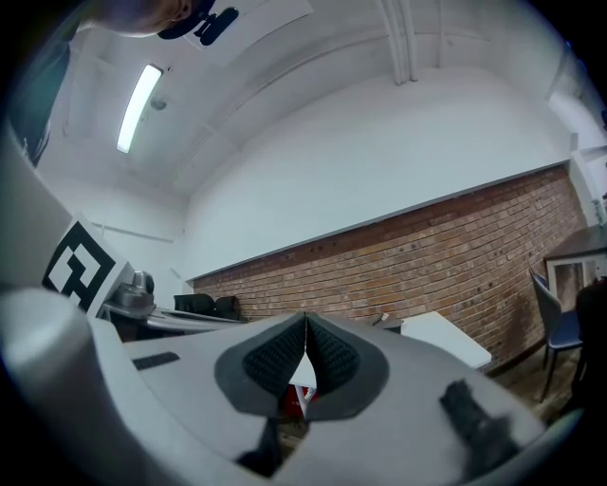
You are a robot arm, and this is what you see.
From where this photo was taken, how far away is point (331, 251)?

1.10m

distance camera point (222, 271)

1.73m

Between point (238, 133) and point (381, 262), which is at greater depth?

Point (238, 133)

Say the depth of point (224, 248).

1.56m

